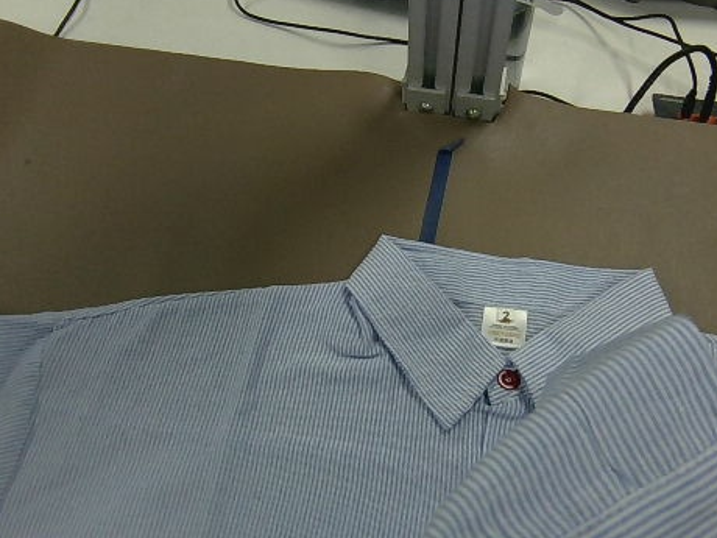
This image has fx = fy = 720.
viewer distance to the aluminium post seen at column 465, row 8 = 0.423 m
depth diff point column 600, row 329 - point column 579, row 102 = -0.231 m
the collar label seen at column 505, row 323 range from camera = 0.421 m
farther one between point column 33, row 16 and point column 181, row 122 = Point column 33, row 16
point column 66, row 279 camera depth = 0.452 m
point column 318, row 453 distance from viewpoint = 0.385 m
